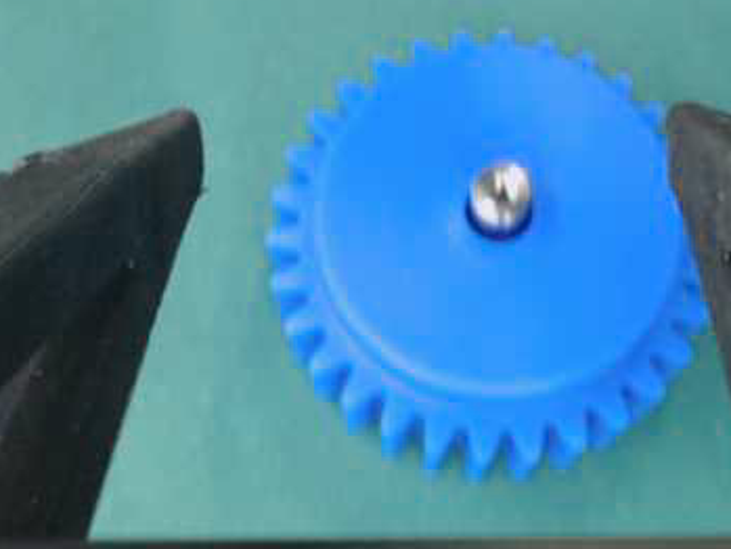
The real width of the shaft @ (499, 187) is roughly 1.2 cm.
The shaft @ (499, 187) sits 26.5 cm from the camera.
